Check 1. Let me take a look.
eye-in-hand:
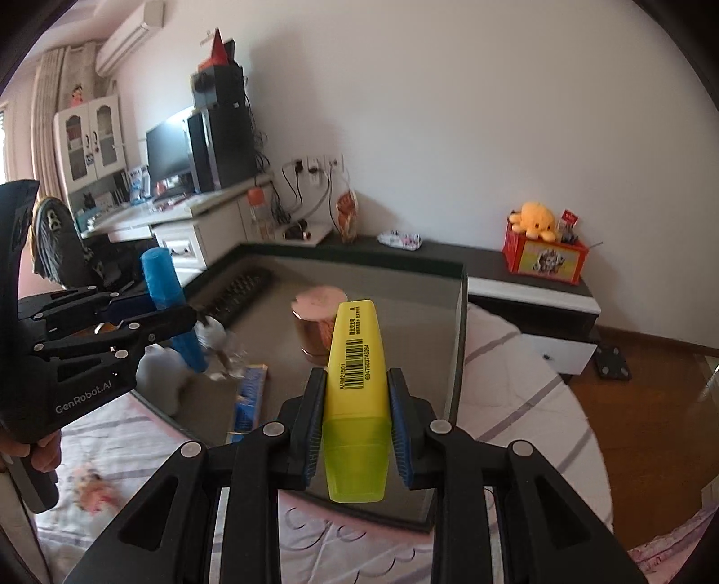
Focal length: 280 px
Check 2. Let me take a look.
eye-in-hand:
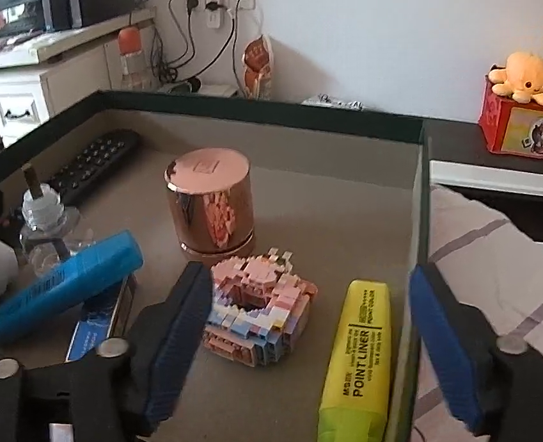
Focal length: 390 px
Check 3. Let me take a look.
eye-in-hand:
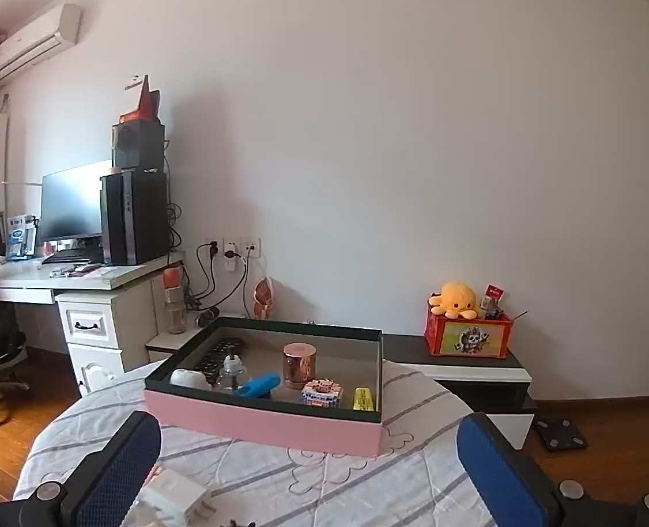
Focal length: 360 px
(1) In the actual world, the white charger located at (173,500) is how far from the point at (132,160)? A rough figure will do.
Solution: 1330 mm
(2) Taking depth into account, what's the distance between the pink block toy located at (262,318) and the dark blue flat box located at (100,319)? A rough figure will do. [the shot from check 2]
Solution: 78 mm
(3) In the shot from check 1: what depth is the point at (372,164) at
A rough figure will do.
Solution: 1072 mm
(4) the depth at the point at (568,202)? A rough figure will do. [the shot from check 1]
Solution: 866 mm
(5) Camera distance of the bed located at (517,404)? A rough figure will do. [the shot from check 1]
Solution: 183 mm
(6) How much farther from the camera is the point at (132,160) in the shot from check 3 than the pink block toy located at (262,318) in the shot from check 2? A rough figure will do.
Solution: 1064 mm
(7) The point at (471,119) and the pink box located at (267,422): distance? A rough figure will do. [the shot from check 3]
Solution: 1447 mm
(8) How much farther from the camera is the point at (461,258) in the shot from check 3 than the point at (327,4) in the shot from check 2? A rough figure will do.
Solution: 418 mm
